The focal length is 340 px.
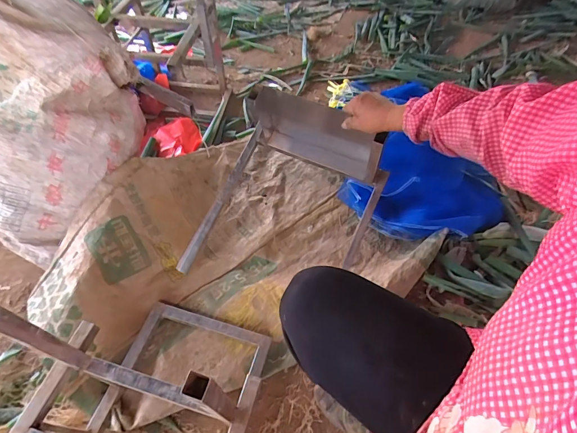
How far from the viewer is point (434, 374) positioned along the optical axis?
1.319ft

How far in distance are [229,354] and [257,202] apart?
0.452 metres

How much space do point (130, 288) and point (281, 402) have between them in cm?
44.8

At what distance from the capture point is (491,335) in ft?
0.931

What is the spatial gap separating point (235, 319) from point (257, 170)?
1.693 ft

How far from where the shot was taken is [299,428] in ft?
2.298

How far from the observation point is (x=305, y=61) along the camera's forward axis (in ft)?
5.267

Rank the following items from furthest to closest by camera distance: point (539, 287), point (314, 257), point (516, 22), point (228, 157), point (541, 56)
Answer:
1. point (516, 22)
2. point (541, 56)
3. point (228, 157)
4. point (314, 257)
5. point (539, 287)

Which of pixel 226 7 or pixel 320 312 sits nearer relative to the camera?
pixel 320 312

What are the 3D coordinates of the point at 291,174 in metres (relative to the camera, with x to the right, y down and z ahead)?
(0.009, -0.141, 1.154)

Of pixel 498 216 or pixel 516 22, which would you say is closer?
pixel 498 216

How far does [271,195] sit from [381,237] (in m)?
0.358

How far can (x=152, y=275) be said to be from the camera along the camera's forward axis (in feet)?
2.895

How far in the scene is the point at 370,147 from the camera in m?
0.780

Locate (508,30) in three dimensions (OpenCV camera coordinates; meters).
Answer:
(1.163, -0.984, 1.809)

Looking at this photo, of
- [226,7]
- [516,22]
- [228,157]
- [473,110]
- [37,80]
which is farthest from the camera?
[226,7]

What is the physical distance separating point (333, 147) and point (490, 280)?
0.513 metres

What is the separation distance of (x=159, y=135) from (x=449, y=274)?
106.6 cm

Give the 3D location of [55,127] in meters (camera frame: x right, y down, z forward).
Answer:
(-0.559, -0.212, 0.819)

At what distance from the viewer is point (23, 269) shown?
3.034 ft

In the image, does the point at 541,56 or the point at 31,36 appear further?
the point at 541,56

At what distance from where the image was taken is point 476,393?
0.872 ft

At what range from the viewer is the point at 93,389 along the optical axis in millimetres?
717
